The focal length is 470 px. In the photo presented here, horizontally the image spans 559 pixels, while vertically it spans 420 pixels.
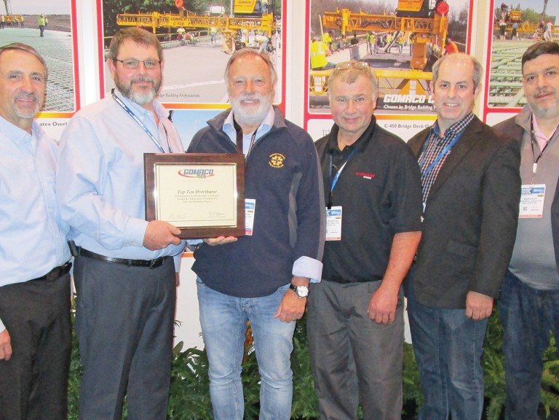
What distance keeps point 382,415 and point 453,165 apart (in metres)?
1.32

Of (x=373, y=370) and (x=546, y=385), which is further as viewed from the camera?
(x=546, y=385)

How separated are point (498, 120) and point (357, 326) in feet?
8.25

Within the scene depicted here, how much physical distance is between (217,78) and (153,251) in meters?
1.69

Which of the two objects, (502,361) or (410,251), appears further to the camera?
(502,361)

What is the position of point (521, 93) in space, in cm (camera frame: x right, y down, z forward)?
(205, -98, 389)

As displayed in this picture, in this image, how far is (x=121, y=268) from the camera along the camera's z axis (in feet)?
6.93

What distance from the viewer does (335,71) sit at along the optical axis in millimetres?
2345

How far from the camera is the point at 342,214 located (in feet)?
7.61

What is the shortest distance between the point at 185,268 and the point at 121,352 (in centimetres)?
142

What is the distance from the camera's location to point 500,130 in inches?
101

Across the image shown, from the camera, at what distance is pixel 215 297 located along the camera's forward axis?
232cm

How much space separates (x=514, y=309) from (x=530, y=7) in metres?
2.70

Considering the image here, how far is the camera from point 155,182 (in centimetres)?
203

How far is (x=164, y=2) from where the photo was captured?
322 centimetres

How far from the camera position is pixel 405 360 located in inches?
135

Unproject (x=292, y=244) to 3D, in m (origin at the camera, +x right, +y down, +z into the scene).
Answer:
(0.06, 0.17, 2.30)

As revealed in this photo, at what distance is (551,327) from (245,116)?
75.0 inches

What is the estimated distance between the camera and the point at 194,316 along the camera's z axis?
11.9 ft

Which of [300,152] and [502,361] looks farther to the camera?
[502,361]

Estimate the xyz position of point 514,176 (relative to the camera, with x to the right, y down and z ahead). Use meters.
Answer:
(1.13, -0.16, 2.22)
